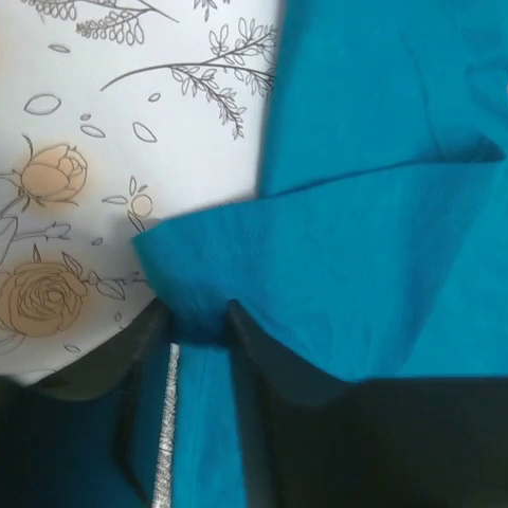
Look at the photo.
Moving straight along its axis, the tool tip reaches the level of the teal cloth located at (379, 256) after 4.4 cm.
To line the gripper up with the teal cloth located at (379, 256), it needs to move 8.6 cm to the right.
